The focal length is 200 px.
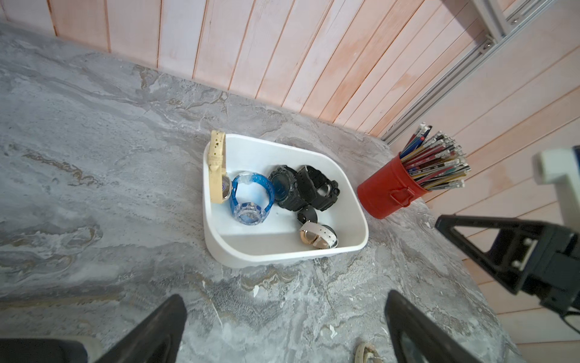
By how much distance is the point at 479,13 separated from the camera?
445 millimetres

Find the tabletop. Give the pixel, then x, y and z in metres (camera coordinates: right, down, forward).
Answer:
[94, 156], at (-0.222, -0.031, 0.237)

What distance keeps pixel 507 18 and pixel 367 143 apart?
417 mm

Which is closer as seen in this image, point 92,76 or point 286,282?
point 286,282

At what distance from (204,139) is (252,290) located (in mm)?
226

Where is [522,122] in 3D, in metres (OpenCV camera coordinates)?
(0.590, -0.147, 0.504)

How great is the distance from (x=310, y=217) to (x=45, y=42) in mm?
441

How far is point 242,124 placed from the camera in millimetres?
397

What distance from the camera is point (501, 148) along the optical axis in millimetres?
534

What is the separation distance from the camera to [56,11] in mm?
302

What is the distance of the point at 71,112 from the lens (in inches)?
9.85

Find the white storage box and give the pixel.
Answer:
(266, 255)

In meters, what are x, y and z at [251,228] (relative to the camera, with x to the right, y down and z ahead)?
(-0.046, 0.056, 0.283)

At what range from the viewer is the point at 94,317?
171mm

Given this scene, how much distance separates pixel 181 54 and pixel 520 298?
3.063 ft

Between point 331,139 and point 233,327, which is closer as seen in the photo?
point 233,327

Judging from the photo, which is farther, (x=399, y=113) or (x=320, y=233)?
(x=399, y=113)

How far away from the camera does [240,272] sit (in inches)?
9.78

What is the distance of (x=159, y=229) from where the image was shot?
0.753ft

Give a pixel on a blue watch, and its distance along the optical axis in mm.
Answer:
(251, 217), 264 mm
